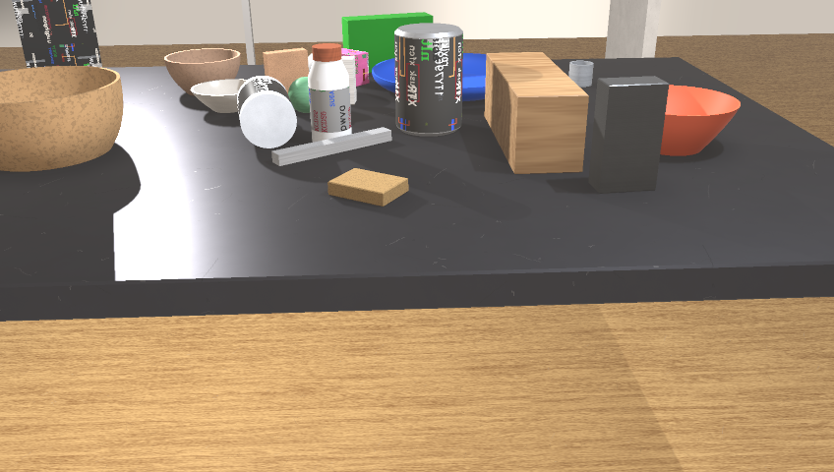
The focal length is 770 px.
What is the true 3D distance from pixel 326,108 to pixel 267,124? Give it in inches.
About 2.5 inches.
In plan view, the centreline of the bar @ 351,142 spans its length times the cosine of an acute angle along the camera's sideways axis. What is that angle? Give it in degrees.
About 37 degrees.
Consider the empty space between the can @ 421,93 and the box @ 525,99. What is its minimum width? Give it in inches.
About 1.2 inches.
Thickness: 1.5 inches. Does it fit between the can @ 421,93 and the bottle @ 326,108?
Yes.
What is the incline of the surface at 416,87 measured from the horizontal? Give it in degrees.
About 90 degrees.
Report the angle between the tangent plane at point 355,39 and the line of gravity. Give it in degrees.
About 0 degrees.
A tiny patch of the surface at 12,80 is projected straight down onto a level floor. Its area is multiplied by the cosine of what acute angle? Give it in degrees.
About 88 degrees.
